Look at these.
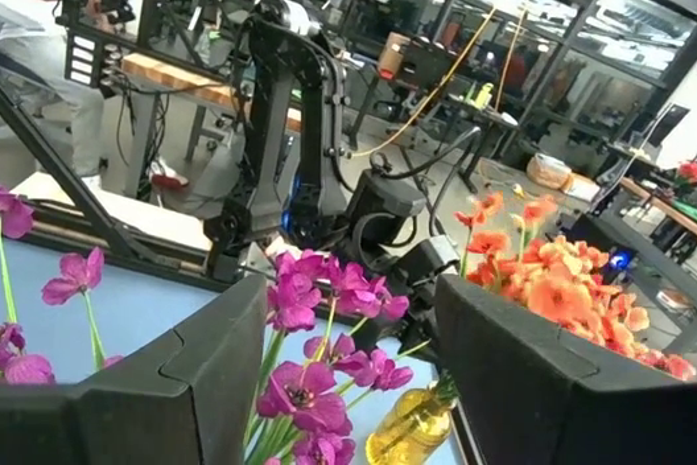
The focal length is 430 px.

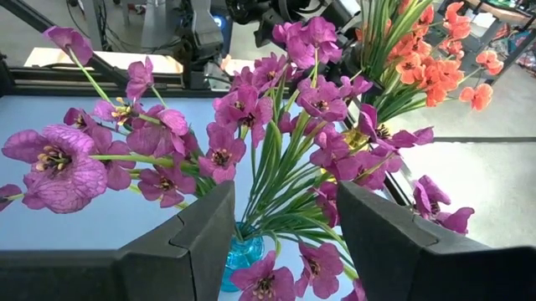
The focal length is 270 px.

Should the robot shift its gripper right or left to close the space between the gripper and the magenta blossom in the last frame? left
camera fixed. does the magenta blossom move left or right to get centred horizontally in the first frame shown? right
